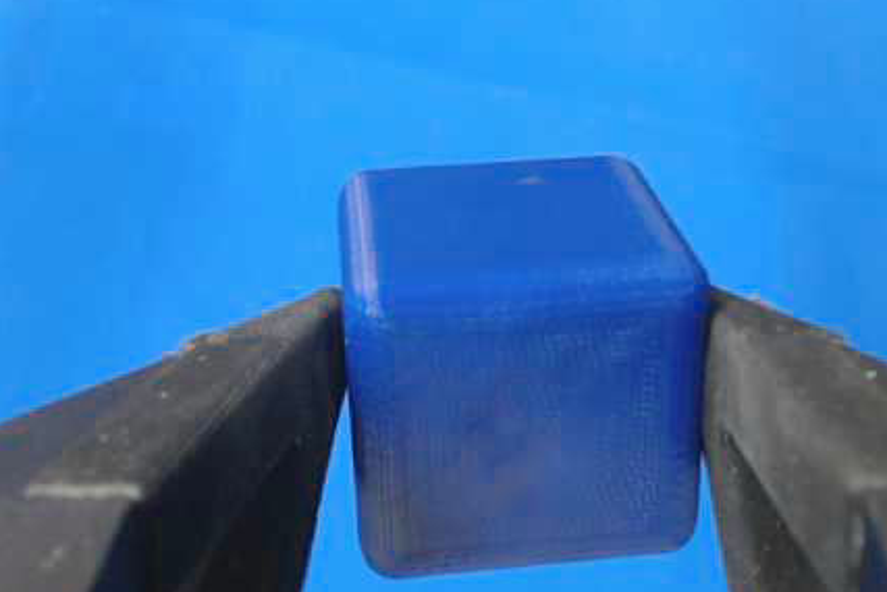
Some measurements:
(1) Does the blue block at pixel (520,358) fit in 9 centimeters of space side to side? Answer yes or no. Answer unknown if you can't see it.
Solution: yes
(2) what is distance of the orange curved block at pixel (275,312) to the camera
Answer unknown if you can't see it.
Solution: unknown
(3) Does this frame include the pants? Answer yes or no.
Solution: no
